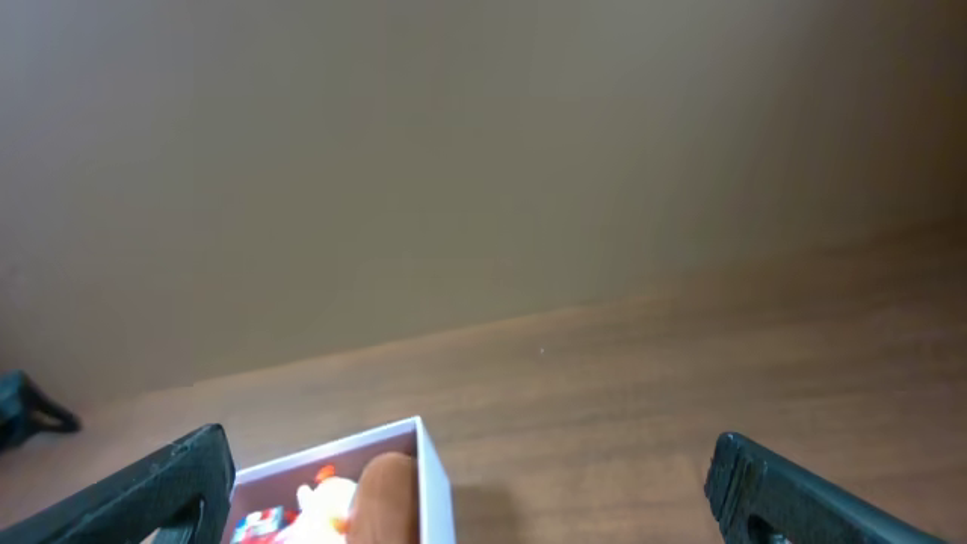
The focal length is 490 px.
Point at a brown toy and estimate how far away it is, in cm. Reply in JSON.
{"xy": [384, 519], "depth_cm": 36.6}
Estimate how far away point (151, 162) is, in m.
0.648
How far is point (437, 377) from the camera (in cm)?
64.3
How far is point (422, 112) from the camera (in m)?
0.591
